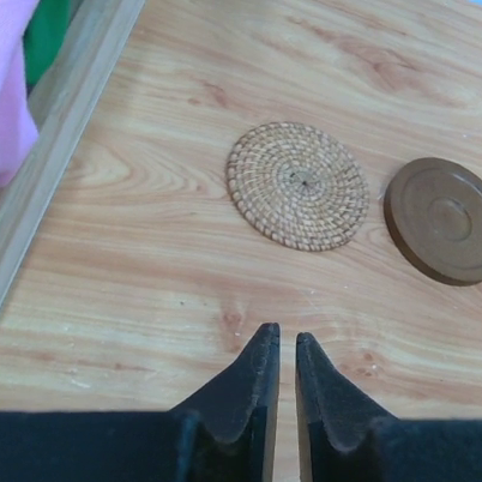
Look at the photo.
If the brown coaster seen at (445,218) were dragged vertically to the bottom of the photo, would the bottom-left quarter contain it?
no
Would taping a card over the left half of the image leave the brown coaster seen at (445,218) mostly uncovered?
yes
